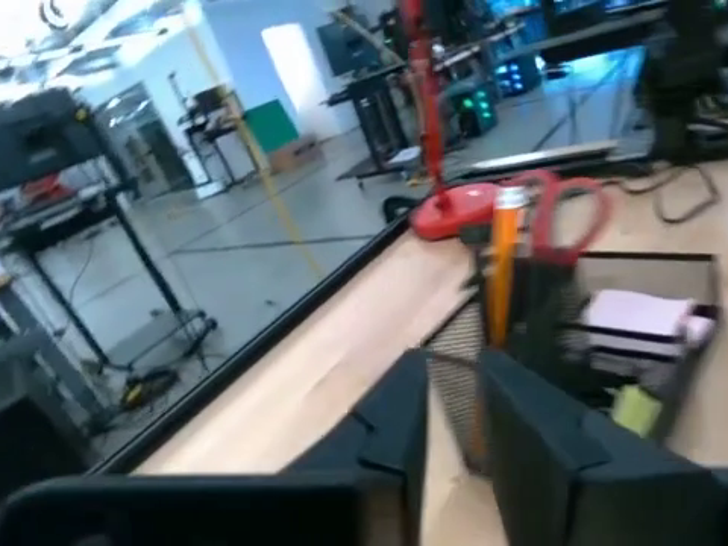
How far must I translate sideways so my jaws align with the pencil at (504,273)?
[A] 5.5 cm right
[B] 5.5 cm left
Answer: [A] 5.5 cm right
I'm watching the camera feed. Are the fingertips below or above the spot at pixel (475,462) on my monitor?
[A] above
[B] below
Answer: [A] above
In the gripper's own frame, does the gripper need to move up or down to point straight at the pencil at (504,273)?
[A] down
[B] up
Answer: [A] down
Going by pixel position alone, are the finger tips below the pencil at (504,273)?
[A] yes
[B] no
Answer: [A] yes
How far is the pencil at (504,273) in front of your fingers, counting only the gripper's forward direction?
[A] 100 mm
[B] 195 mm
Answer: [B] 195 mm
